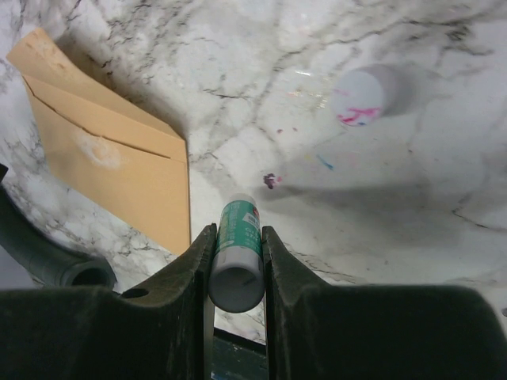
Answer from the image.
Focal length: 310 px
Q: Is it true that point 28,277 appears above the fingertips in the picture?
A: No.
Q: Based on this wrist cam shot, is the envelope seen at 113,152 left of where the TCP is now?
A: Yes
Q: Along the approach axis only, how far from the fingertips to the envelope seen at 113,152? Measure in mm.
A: That'd be 107 mm.
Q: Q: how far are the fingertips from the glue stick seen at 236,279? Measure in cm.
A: Distance is 4.3 cm.
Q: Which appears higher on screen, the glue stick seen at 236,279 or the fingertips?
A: In the image, the fingertips appear higher than the glue stick seen at 236,279.
